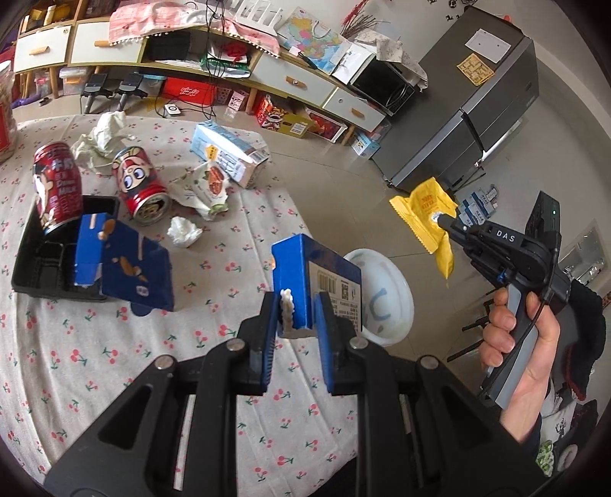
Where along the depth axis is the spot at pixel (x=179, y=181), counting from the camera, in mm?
274 millimetres
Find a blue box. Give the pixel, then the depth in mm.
(x=306, y=275), 124 millimetres
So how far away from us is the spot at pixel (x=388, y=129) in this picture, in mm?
1558 millimetres
